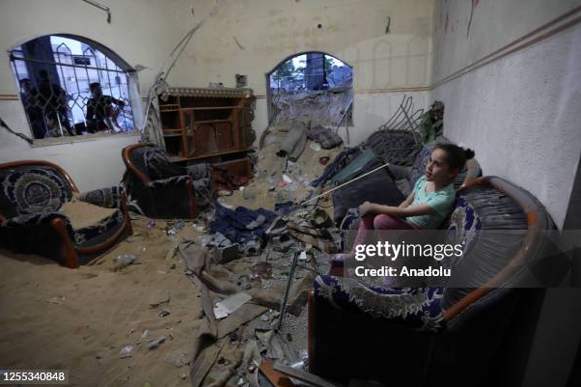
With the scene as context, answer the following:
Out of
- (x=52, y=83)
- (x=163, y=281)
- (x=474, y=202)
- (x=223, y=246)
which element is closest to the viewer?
(x=474, y=202)

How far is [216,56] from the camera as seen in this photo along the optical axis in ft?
18.2

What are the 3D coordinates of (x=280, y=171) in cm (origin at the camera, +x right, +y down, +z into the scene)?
(-19, -41, 520)

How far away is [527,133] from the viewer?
48.3 inches

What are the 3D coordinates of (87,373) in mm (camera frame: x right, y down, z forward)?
(-1120, 990, 1537)

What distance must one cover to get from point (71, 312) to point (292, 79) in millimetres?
6142

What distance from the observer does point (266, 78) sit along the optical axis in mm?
5473

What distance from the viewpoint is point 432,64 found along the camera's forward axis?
14.1 ft

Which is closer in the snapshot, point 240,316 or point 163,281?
point 240,316

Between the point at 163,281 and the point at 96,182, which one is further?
the point at 96,182

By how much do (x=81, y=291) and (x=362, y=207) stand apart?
2233 mm

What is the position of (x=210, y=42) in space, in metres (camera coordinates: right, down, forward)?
(-1.58, -2.98, 5.51)

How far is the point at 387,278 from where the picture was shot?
64.9 inches

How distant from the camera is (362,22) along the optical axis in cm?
467

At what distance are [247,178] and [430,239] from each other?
3996 mm

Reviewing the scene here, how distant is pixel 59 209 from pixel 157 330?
1934 mm

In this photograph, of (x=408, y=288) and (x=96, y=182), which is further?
(x=96, y=182)

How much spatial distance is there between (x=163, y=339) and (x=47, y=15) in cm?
387

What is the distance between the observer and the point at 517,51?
1370mm

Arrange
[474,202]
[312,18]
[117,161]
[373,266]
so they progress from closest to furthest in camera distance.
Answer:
[474,202], [373,266], [117,161], [312,18]

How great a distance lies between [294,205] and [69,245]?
96.3 inches

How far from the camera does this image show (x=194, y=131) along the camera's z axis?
464cm

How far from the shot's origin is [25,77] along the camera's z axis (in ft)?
10.4
